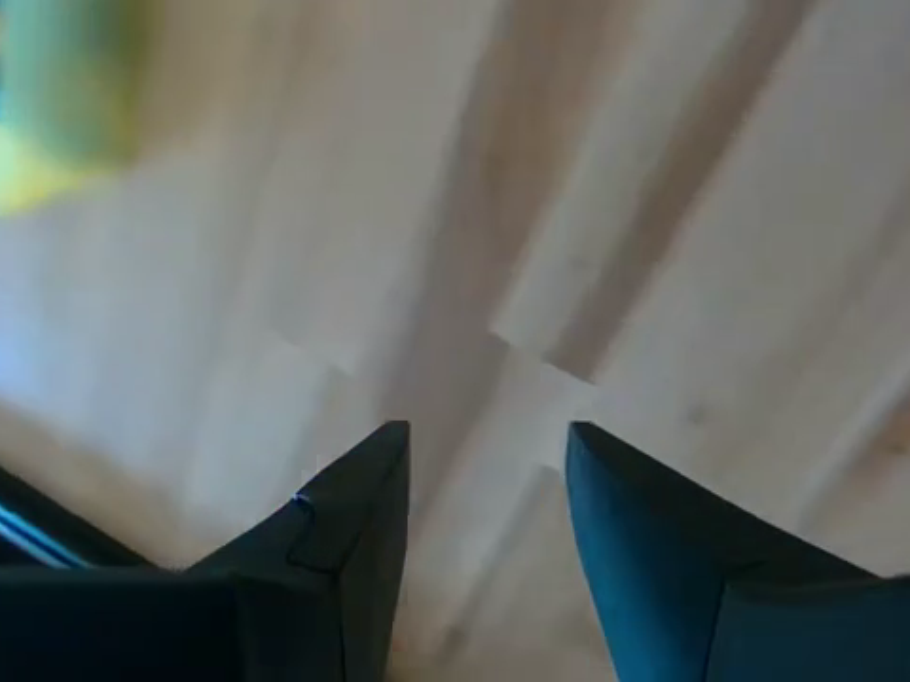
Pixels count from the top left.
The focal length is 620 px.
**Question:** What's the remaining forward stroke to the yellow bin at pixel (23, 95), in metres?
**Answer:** 0.139m

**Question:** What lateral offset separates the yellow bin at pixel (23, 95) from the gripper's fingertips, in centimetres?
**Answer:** 16.1cm to the left

